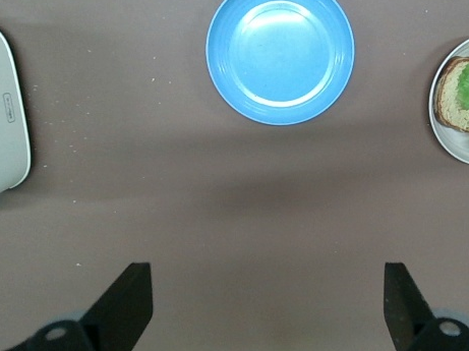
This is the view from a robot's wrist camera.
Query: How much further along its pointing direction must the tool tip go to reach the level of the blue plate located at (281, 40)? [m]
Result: About 0.393 meters.
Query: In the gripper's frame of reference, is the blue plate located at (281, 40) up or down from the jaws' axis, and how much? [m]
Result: 0.140 meters up.
